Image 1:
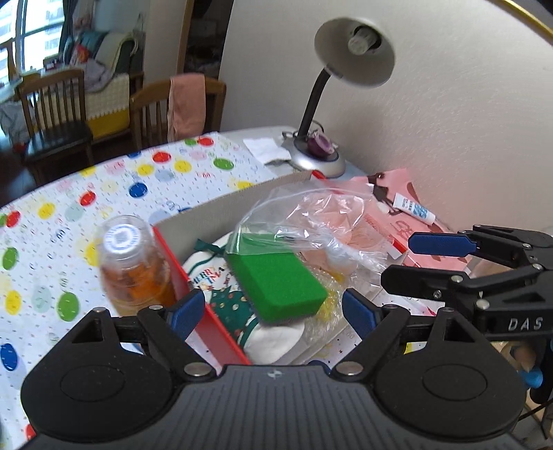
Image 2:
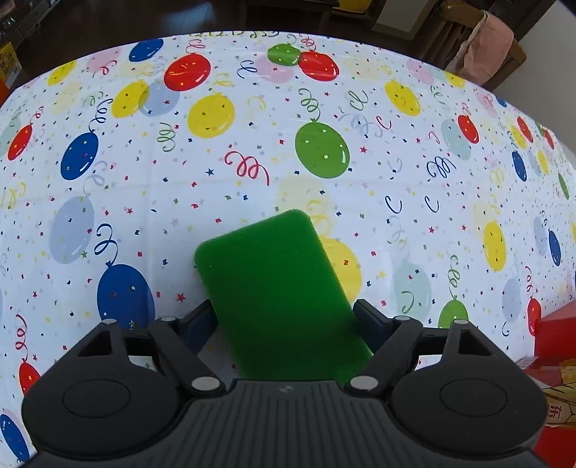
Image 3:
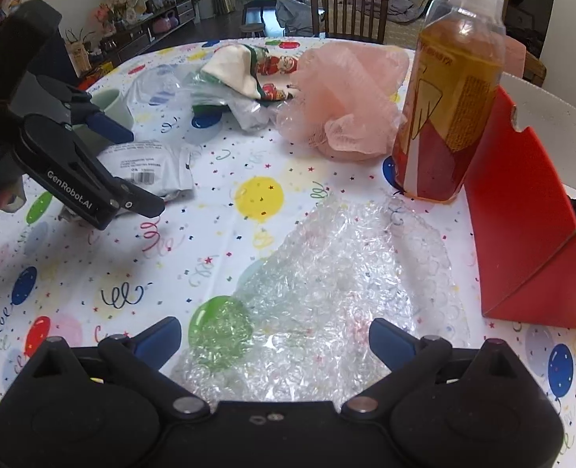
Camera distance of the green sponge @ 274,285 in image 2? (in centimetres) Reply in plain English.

The green sponge @ 274,285 in image 2 sits about 12.9 cm away.

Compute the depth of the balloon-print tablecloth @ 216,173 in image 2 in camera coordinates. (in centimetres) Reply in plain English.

Depth: 18.3 cm.

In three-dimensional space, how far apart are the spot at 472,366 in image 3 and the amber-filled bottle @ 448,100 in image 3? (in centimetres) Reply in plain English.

About 17.1 cm, straight-line.

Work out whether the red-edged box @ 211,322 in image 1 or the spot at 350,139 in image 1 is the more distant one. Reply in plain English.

the spot at 350,139 in image 1

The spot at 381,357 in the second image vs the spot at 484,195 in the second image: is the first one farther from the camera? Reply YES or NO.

NO

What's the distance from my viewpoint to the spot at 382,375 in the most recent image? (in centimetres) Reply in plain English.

Estimated at 16.1 cm.

